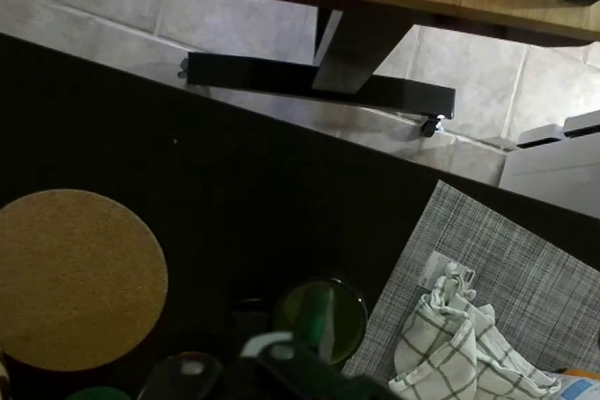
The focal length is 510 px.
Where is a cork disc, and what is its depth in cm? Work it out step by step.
Pixel: (65, 271)
Opposite edges: (16, 200), (121, 356)
Span in pixels = sqrt((121 - 16)^2 + (356 - 200)^2) = 188 px
True span ≈ 17.9 cm
Depth = focal length * true span / span in pixels = 510 * 17.9 / 188 = 48.6 cm
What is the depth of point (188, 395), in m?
0.099
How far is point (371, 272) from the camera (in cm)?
57.4
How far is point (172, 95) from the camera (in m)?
0.514
